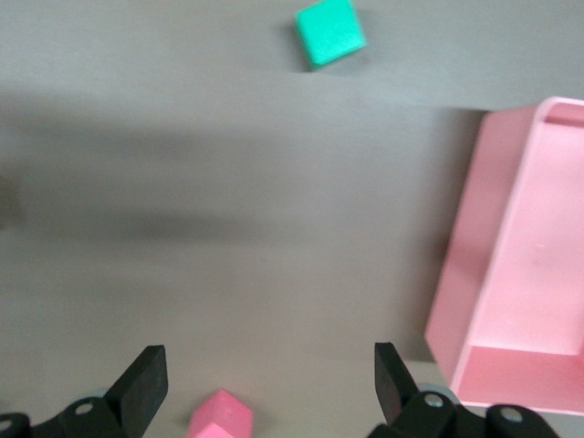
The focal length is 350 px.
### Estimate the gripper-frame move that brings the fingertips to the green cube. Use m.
0.045 meters to the right, then 0.215 meters up, then 0.180 meters forward.

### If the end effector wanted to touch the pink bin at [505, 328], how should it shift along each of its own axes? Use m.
0.303 meters to the right, then 0.123 meters down, then 0.300 meters forward.

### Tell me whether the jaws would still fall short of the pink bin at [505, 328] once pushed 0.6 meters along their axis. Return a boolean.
False

